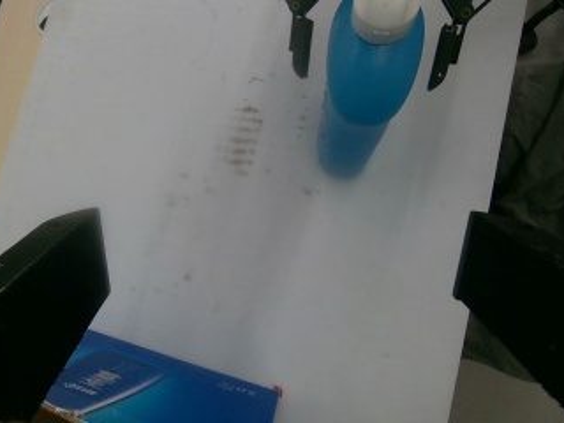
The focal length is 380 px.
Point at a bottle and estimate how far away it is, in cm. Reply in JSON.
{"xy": [378, 32], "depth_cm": 19.9}
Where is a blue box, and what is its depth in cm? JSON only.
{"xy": [124, 383], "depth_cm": 27.5}
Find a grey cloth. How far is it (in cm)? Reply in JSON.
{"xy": [554, 189], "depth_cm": 44.2}
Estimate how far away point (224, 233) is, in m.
0.378
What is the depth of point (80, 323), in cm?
8.4
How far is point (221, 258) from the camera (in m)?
0.375
